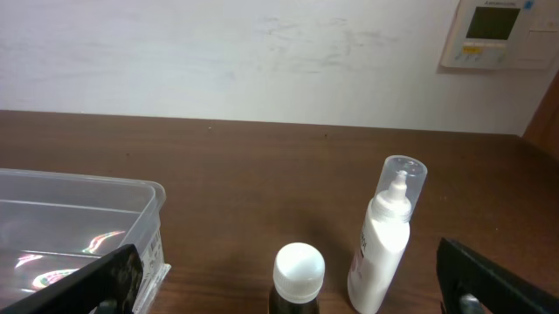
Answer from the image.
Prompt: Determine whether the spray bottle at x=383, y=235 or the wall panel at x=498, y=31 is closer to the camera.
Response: the spray bottle

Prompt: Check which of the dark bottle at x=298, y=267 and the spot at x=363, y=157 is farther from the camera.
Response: the spot at x=363, y=157

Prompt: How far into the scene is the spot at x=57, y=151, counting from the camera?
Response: 18.6 inches

